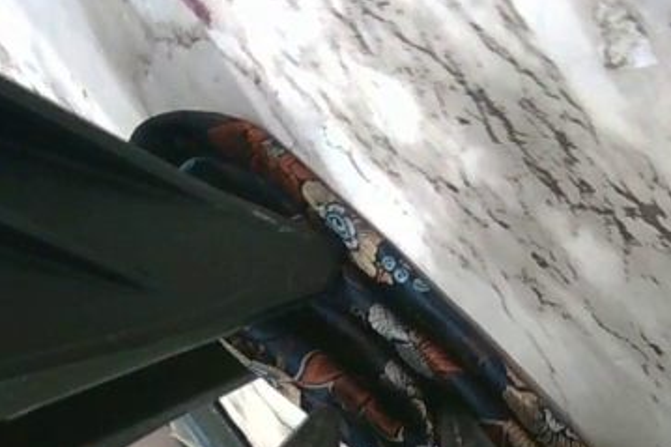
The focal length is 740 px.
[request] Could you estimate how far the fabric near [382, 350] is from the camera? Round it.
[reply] Close to 15 centimetres.
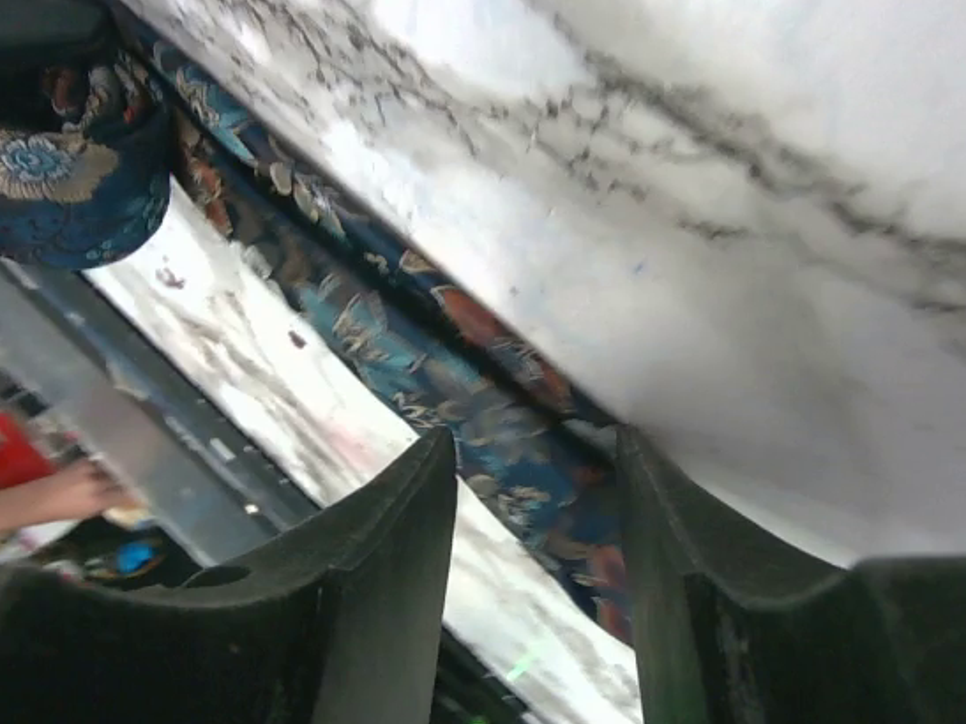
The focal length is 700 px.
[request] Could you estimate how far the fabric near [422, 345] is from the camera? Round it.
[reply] Close to 16 centimetres.
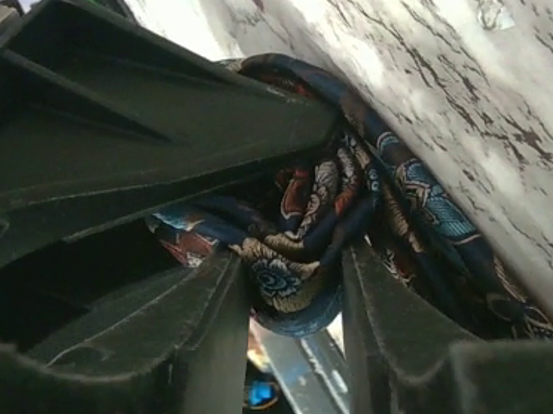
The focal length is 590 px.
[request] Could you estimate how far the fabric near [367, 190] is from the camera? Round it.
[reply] Close to 14 centimetres.
